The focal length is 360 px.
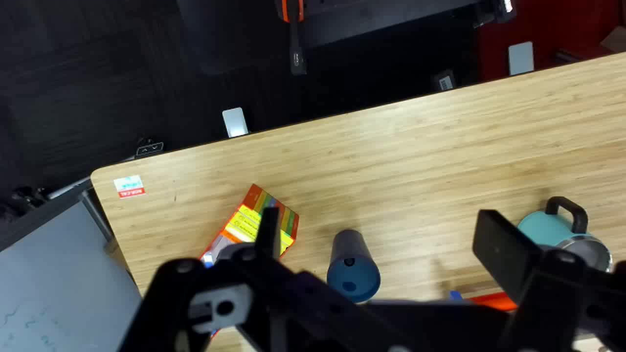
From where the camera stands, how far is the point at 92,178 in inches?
26.75

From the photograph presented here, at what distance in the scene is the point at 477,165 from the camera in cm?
62.1

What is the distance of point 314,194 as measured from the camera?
658 mm

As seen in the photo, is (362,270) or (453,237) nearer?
(362,270)

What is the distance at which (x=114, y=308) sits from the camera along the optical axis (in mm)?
1388

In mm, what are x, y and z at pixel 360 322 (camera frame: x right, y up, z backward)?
(10, -31, -78)

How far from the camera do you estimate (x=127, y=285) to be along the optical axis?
1.500 m

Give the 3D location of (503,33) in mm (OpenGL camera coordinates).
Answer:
(660, 501, -1246)

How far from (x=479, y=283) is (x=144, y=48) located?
141.2 cm

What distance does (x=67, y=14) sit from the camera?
4.534ft

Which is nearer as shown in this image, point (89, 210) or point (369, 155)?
point (369, 155)

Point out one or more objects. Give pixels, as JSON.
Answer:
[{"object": "tool box", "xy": [494, 301]}]

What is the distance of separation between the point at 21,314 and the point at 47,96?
905mm

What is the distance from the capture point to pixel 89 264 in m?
1.344

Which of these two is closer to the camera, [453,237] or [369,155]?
[369,155]

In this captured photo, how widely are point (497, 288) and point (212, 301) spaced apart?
0.730m

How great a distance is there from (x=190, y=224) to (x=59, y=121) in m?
1.231

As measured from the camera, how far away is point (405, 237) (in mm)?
675
